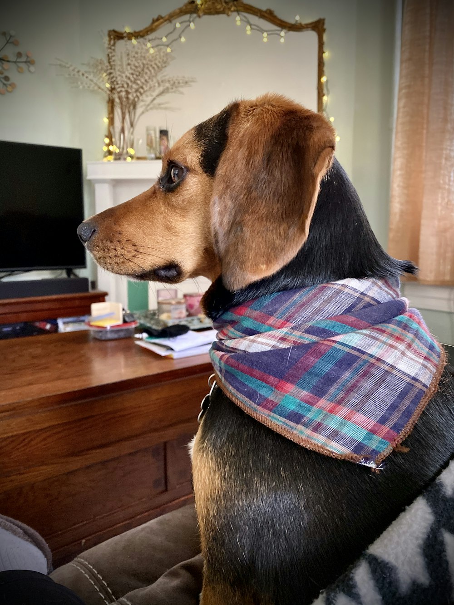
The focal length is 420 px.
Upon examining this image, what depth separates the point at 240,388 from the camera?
0.68 m

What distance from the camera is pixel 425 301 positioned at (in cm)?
212

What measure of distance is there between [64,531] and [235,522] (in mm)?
882

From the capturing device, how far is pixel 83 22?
2926mm

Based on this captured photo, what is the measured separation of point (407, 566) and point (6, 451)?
106 centimetres

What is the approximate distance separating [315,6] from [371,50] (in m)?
0.54

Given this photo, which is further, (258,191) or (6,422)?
(6,422)

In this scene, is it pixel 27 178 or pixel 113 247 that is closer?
pixel 113 247

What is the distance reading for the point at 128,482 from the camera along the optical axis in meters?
1.39

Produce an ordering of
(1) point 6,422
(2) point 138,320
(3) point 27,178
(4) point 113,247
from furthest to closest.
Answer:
(3) point 27,178, (2) point 138,320, (1) point 6,422, (4) point 113,247

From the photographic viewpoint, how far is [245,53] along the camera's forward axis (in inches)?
111

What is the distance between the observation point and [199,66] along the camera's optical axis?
2879 millimetres

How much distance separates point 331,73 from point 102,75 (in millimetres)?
1562

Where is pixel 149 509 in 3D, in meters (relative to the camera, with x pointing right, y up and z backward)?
(-0.27, -0.72, -1.45)

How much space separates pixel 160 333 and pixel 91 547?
808 millimetres

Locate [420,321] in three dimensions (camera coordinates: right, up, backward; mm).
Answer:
(334, -32, -717)

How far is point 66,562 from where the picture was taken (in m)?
1.28

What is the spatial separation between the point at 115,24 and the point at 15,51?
0.70 m

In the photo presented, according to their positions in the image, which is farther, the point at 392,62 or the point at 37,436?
the point at 392,62

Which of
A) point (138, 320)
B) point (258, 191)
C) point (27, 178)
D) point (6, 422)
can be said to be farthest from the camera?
point (27, 178)

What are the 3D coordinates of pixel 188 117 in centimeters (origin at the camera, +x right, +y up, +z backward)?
(-28, 132, -296)

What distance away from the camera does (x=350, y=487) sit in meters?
0.58

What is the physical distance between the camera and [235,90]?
2.89 metres
